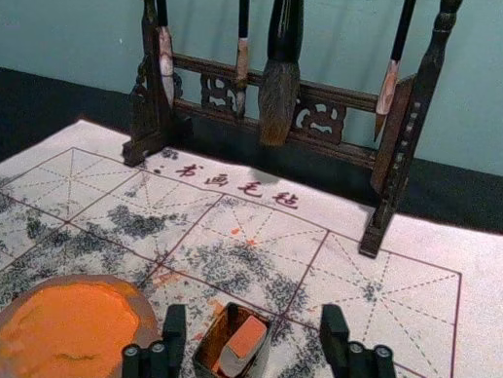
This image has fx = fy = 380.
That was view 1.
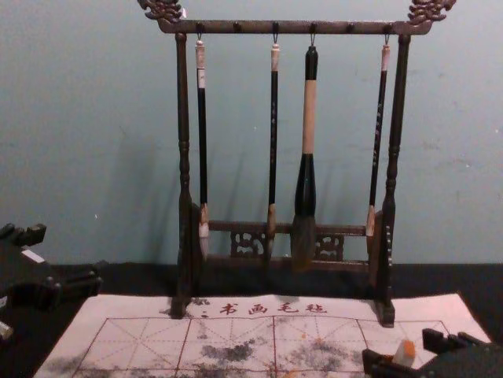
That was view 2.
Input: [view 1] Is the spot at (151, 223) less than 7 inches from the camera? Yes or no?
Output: no
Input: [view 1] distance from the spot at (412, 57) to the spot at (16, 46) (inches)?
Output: 23.6
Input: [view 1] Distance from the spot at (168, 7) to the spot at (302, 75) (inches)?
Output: 7.4
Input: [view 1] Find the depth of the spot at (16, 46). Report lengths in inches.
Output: 24.1
